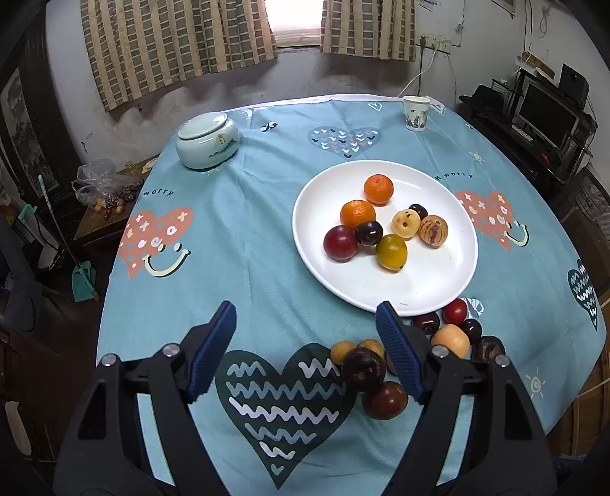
Q1. Find the distance between the spot at (266,423) and the camera.
A1. about 17.6 centimeters

Q2. Compare the depth of the spot at (297,419) and the spot at (286,319); which is closer to the camera?
A2. the spot at (297,419)

Q3. Does the camera see the spot at (308,390) from a shorter distance than the spot at (474,377)? Yes or no?
A3. no

Q4. From where this photo was taken, how far away is the spot at (199,92)?
A4. about 87.2 centimeters

Q5. Distance of the spot at (368,63) from camera < 200 centimeters? Yes or no?
A5. yes

Q6. How far off is the spot at (286,319) from the spot at (368,63)?
A6. about 120.3 centimeters

